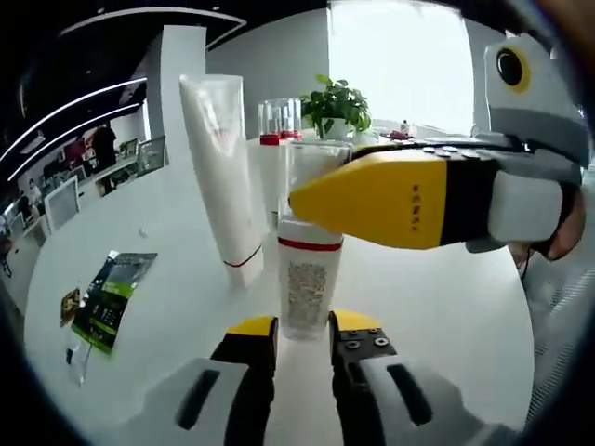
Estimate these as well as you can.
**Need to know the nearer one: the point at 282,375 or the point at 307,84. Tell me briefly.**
The point at 282,375.

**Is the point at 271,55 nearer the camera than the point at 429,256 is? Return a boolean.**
False

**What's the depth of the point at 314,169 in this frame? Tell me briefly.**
Somewhere near 7 centimeters.

